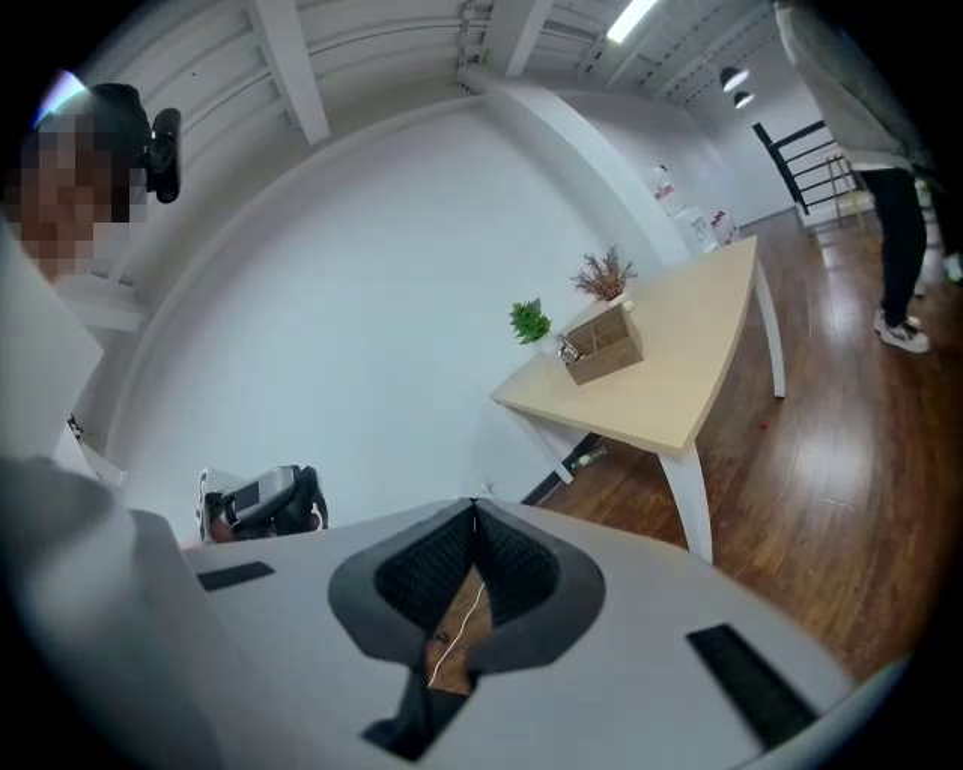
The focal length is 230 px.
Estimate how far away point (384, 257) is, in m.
1.09
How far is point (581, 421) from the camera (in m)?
0.48
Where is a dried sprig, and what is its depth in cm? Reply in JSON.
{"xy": [602, 277], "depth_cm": 73.9}
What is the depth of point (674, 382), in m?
0.35
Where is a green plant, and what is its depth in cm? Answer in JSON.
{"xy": [527, 322], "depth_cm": 102.5}
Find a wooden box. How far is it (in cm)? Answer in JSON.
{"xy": [605, 345], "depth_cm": 55.9}
